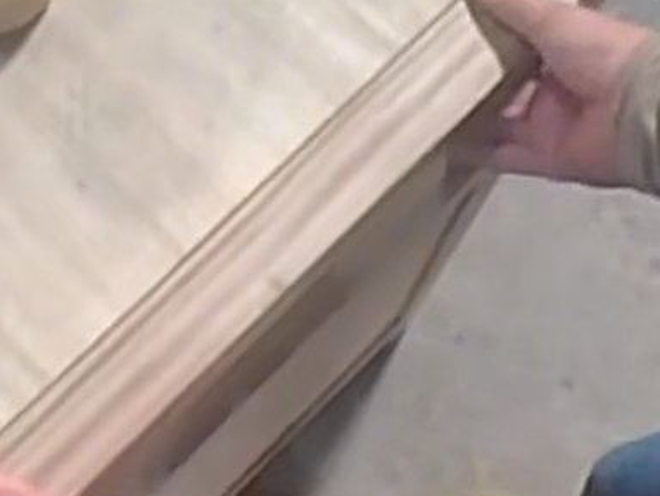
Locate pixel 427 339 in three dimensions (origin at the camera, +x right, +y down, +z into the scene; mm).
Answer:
(96, 92, 1260)

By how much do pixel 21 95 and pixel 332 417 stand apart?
0.73 meters

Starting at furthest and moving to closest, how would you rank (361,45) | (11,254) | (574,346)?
1. (574,346)
2. (361,45)
3. (11,254)

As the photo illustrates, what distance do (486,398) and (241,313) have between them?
0.78 meters

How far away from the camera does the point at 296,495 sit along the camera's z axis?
1.16 m

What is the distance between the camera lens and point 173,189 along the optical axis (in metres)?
0.53

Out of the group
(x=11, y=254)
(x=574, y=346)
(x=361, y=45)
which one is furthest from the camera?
(x=574, y=346)

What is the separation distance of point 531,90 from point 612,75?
0.08m

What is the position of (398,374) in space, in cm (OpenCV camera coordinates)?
(6.6, 12.4, 123.8)

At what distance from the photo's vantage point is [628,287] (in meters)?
1.32

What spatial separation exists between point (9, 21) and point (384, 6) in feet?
0.55

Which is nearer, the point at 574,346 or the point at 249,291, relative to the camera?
the point at 249,291

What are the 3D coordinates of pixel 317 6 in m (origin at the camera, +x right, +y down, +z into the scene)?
(-0.006, -0.109, 0.560)

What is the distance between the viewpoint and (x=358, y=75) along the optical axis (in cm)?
55.5

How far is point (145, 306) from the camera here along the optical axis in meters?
0.51

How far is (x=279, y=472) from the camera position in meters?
1.16

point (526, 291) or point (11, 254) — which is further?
point (526, 291)

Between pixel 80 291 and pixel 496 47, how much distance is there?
0.691 ft

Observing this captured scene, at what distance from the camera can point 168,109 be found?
1.762 feet

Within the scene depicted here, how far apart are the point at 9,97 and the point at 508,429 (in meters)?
0.83

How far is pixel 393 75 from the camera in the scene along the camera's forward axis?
0.56 meters

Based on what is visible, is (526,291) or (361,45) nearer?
(361,45)

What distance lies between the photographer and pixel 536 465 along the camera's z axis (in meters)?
1.24
